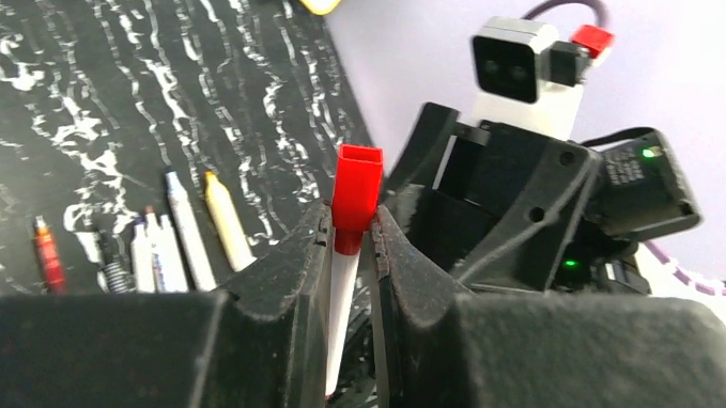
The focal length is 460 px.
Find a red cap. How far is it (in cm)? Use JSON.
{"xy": [360, 163], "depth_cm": 13.0}
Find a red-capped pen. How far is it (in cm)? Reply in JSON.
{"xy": [46, 248], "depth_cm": 31.5}
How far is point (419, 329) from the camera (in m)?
0.042
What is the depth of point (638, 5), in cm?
64.2
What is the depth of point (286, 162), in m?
0.587
